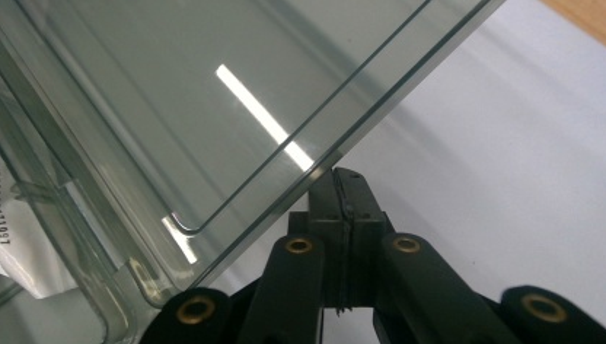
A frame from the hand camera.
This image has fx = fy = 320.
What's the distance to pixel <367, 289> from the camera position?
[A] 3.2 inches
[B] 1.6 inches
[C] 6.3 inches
[A] 3.2 inches
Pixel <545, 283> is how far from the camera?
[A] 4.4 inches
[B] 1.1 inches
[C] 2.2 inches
[A] 4.4 inches
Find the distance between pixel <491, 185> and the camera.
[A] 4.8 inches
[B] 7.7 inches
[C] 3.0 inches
[A] 4.8 inches
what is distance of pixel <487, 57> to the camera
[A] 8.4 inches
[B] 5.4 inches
[B] 5.4 inches
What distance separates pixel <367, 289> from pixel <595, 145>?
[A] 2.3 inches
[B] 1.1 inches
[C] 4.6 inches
[C] 4.6 inches
